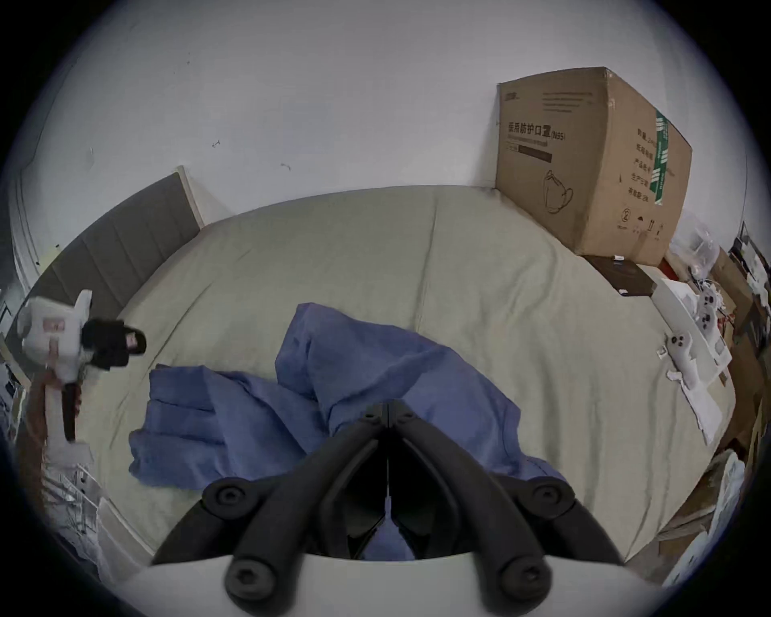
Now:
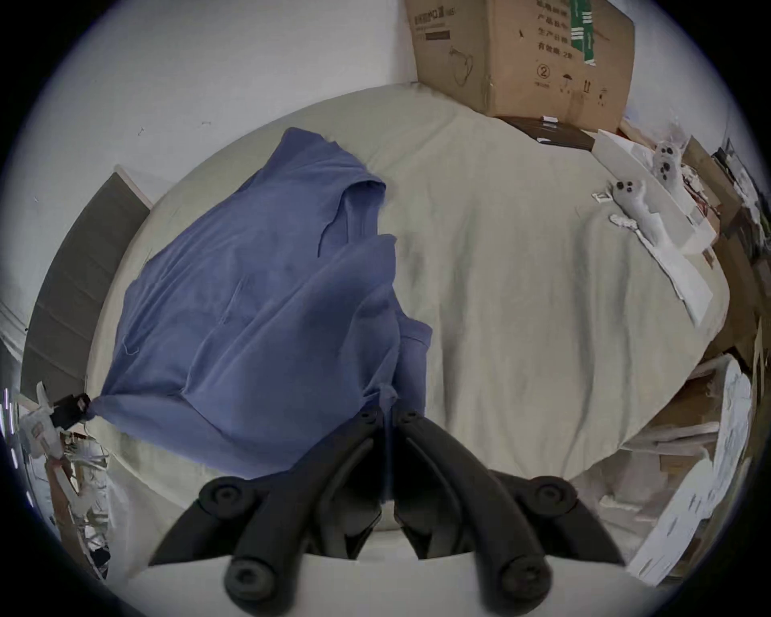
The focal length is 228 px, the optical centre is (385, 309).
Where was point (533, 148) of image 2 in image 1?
[617, 302]
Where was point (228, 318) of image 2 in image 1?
hidden
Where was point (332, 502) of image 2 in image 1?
on the gripper
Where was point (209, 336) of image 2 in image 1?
hidden
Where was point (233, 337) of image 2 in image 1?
hidden
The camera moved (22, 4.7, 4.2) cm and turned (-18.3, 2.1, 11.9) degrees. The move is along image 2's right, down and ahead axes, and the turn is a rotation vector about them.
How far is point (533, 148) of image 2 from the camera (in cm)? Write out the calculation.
Match in image 1: (617, 302)
Lens distortion: too large to triangulate
Depth ≈ 23.9 cm
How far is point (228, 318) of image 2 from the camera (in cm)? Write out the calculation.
Match in image 1: hidden, so can't triangulate
Depth ≈ 19.5 cm
